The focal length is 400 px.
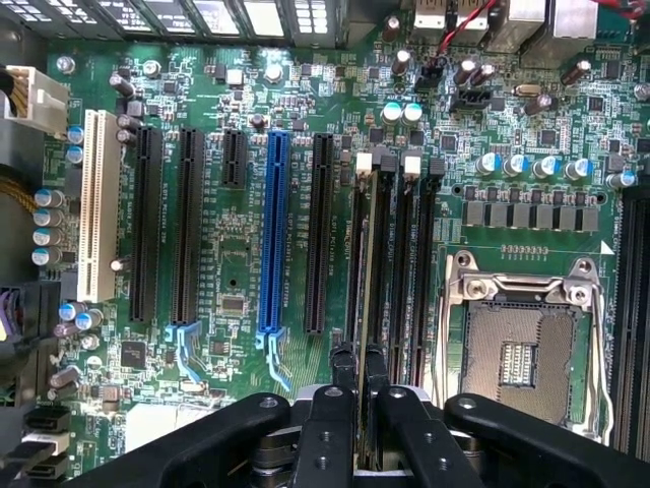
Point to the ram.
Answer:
(368, 269)

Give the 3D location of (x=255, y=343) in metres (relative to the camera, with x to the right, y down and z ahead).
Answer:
(-0.031, 0.042, 0.178)

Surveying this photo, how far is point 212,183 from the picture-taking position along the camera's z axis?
0.189m

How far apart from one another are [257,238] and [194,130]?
0.185 ft

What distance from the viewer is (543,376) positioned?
0.606 ft

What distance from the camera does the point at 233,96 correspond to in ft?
0.618

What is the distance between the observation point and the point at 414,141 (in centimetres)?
18.6

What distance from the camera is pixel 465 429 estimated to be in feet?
0.322

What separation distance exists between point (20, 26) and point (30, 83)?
0.124ft

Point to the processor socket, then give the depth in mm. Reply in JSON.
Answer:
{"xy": [519, 357], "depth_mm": 185}

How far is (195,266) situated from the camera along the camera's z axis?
0.615 ft

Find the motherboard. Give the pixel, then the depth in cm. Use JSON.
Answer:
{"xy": [235, 295], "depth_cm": 19.0}

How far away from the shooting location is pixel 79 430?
193 millimetres

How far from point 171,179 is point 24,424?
0.444 feet

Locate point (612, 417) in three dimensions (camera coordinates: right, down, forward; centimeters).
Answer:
(13.4, 7.8, 18.3)

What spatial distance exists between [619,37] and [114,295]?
26.5cm

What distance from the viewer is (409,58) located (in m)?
0.184
